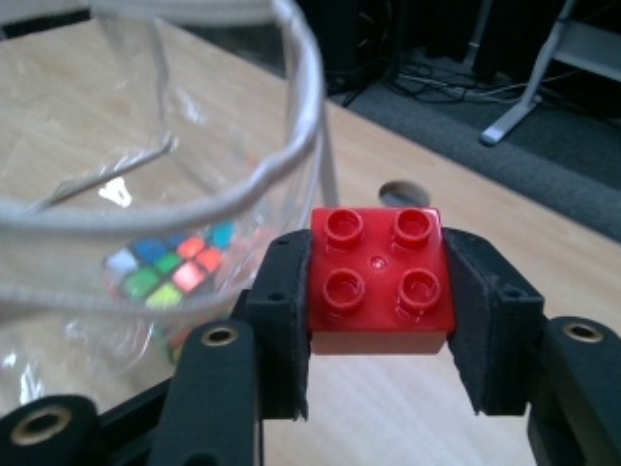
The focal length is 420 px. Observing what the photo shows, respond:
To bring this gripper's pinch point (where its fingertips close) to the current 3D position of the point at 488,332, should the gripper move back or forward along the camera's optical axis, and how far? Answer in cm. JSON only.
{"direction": "back", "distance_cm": 4.1}

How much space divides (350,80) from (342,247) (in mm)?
1732

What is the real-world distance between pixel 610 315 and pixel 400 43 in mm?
1431

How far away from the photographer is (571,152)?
155.0cm

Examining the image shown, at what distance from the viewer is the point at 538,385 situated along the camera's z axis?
6.7 centimetres

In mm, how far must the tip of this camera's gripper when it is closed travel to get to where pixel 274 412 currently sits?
50

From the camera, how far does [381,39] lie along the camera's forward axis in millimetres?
1739

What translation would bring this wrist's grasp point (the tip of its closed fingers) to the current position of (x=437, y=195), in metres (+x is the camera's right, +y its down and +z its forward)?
(0.108, -0.044, 0.295)

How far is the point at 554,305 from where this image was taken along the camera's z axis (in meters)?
0.321

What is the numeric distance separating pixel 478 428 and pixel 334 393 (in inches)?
3.63

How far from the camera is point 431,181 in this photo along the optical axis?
0.420 meters

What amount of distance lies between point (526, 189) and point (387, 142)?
1140 mm

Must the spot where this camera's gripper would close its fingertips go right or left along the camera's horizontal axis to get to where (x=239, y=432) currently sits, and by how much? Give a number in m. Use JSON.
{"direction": "left", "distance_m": 0.025}

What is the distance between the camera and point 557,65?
168.7 cm

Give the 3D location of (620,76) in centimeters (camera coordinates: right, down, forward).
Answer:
(113.7, -57.5, 146.1)

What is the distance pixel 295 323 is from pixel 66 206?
36.4 centimetres

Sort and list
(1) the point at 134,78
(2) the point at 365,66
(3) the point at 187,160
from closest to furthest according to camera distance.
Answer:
(3) the point at 187,160
(1) the point at 134,78
(2) the point at 365,66

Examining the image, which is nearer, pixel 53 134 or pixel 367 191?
pixel 367 191

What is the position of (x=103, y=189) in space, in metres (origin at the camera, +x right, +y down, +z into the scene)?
(-0.183, -0.039, 0.389)

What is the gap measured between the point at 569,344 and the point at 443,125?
5.598ft

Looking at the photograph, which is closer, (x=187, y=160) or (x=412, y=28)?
(x=187, y=160)

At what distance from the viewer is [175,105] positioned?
19.39 inches

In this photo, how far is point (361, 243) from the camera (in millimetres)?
102

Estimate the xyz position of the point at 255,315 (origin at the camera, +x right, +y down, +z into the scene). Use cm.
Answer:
(-0.9, 1.4, 7.2)

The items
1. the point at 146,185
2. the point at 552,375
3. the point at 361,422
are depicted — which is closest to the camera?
the point at 552,375

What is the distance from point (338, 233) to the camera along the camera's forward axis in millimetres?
106
